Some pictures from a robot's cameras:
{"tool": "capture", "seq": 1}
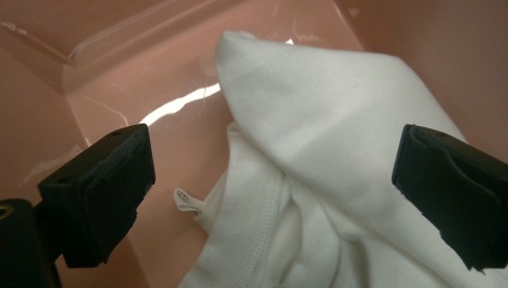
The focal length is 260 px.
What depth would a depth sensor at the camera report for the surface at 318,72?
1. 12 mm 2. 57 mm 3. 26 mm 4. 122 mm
4
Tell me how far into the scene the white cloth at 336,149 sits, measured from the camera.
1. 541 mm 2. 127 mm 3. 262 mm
2
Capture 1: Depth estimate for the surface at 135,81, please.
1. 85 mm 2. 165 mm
2
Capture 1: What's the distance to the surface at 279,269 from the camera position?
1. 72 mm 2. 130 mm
2
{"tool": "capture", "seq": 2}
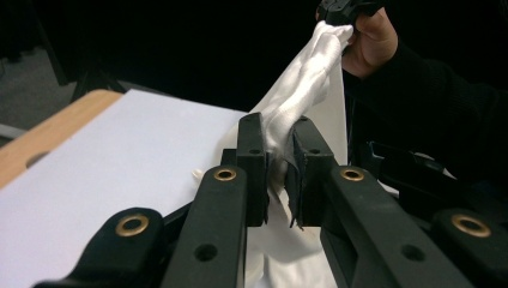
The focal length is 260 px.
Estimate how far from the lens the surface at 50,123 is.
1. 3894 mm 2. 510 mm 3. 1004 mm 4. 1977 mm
2
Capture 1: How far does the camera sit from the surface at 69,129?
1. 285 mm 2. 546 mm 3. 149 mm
3
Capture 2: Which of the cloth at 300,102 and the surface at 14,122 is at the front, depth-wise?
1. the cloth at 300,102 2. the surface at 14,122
1
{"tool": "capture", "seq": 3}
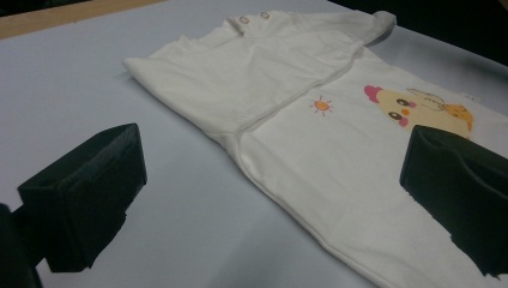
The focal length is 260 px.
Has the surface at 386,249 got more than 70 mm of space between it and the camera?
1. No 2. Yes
2
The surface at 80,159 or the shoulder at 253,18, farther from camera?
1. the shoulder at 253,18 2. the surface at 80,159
1
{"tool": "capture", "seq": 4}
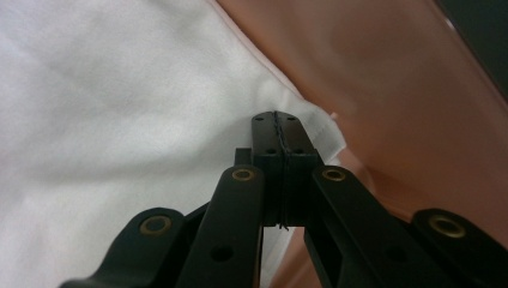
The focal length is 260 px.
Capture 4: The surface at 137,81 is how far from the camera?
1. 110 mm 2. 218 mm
1
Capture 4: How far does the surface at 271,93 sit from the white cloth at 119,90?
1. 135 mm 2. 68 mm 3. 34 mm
2
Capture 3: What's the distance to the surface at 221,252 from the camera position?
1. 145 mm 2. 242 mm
1
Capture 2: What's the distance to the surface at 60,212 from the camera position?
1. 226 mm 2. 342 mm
2
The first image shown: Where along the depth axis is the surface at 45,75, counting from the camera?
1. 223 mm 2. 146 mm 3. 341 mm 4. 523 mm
2
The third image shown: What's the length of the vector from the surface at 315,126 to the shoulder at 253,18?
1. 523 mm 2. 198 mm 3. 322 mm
2
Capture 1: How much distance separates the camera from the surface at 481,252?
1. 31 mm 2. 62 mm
2
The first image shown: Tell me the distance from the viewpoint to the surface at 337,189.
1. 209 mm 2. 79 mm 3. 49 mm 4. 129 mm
4
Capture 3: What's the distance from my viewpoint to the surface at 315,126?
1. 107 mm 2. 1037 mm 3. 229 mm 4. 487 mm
3
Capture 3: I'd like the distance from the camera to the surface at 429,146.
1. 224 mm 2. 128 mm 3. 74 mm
3
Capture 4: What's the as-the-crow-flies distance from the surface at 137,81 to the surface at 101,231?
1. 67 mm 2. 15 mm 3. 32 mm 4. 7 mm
1
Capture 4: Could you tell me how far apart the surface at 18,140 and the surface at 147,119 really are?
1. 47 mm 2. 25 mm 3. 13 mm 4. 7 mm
1
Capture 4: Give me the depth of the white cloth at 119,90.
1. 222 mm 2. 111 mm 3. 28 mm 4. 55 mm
2
